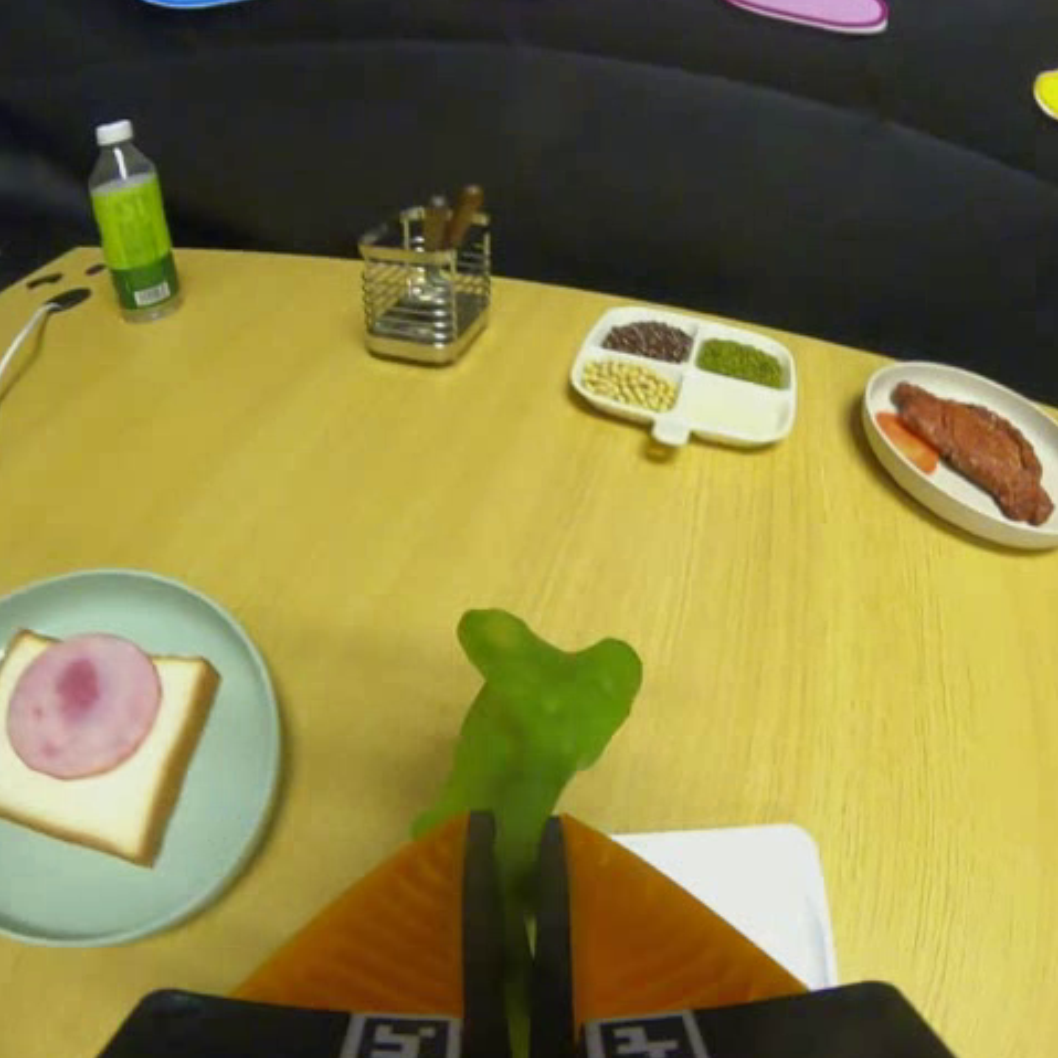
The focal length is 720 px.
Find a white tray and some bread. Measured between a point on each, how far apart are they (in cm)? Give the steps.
White tray: pixel (727, 409), depth ≈ 48.1 cm
Bread: pixel (109, 811), depth ≈ 23.3 cm
Gap in the image plane ≈ 37.8 cm
Depth gap = 48.1 - 23.3 = 24.8 cm
Distance = √(gap in the image plane² + depth gap²) = √(37.8² + 24.8²) = 45.2 cm
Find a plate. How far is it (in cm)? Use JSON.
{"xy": [29, 884], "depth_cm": 21.0}
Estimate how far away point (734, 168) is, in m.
0.567
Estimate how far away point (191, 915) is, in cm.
22.4
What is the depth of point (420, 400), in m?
0.499
